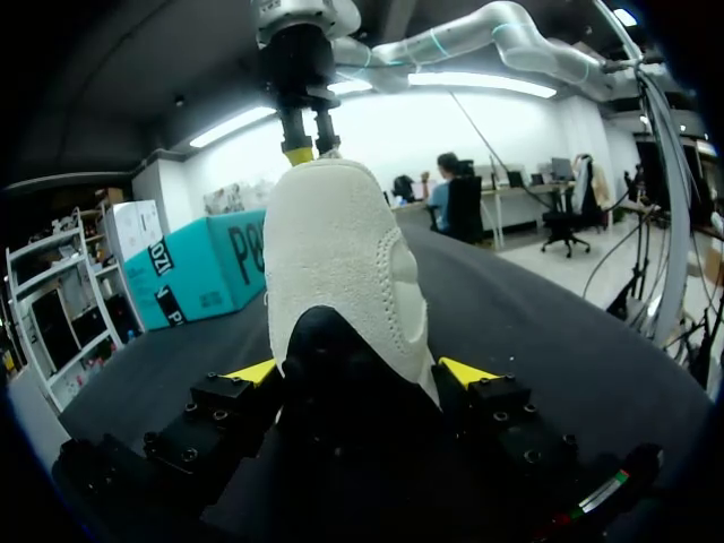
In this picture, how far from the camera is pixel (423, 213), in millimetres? approximately 3077mm
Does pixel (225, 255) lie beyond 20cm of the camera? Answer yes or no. yes
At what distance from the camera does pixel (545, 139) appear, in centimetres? approximately 278.6cm
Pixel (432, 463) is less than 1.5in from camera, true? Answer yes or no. no
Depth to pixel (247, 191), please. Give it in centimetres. approximately 300.9cm
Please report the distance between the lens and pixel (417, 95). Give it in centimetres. approximately 270.0cm
